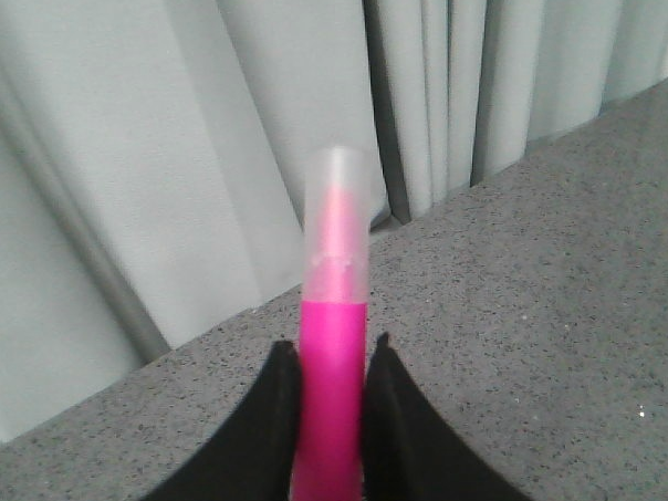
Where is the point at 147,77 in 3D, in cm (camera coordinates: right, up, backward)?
(-9.6, 8.9, -28.1)

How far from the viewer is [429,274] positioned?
0.422 meters

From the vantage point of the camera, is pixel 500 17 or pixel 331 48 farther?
pixel 500 17

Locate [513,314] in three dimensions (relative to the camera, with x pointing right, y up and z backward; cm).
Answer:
(12.6, -4.5, -38.4)

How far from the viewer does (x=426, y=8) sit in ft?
1.288

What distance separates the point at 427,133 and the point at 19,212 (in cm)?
30.6

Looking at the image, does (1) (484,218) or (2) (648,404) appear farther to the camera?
(1) (484,218)

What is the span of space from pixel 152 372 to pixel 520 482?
239mm

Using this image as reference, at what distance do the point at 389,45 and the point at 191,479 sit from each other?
0.381 m

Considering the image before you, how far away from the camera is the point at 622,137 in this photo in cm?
54.1

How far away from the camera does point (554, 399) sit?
333 mm

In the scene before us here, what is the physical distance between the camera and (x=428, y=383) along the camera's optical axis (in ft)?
1.148

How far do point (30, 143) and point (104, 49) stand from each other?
74mm

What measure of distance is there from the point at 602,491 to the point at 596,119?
0.408m

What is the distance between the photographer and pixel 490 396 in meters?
0.338

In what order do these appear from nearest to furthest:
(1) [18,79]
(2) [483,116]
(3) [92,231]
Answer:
(1) [18,79] < (3) [92,231] < (2) [483,116]

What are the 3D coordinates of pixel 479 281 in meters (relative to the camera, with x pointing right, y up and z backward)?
(0.110, -0.023, -0.412)

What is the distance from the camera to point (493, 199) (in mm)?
485

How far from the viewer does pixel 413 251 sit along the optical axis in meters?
0.443

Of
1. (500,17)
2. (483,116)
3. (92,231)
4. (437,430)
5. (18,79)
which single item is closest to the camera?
(437,430)

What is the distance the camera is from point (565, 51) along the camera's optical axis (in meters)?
0.525

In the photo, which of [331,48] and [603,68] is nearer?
[331,48]
